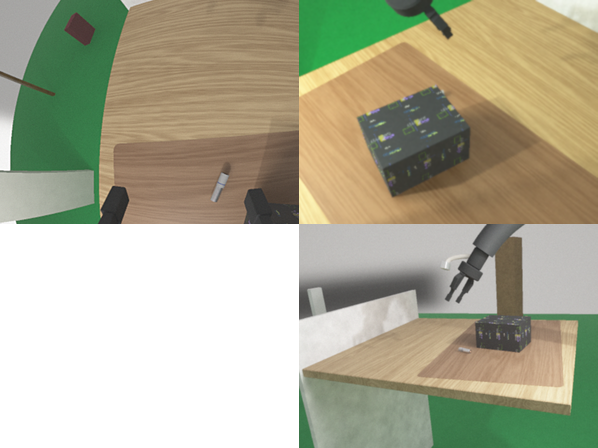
Q1. Is the distance from the camera to the battery near (219, 187) smaller than the distance from the camera to the surface at (124, 90)?
(A) No
(B) Yes
A1. B

Q2. Estimate how far from the lens the surface at (95, 130) is.
(A) 0.787 m
(B) 1.561 m
A2. B

Q3. Can you estimate how far the battery near (219, 187) is from the surface at (229, 11)?
(A) 0.379 m
(B) 0.595 m
A3. A

Q4. Does the surface at (273, 114) fall at a range of less than 0.5 m from the camera?
(A) No
(B) Yes
A4. B

